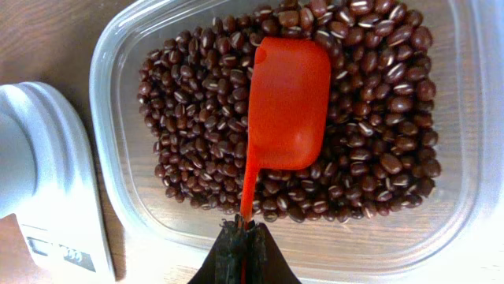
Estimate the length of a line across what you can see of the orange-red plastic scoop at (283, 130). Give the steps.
Real span ≈ 3.0 cm
Edge pixels: (249, 128), (323, 134)
Span in the image = √((323 − 249)² + (134 − 128)²) = 74 px
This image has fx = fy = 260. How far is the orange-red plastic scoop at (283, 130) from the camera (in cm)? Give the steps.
Depth = focal length × real span / span in the image = 260 × 3.0 / 74 = 10.5 cm
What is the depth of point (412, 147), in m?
0.096
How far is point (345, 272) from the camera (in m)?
0.158
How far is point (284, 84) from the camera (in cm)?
10.2
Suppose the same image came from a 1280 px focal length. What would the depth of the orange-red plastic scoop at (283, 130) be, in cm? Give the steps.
Depth = focal length × real span / span in the image = 1280 × 3.0 / 74 = 51.9 cm
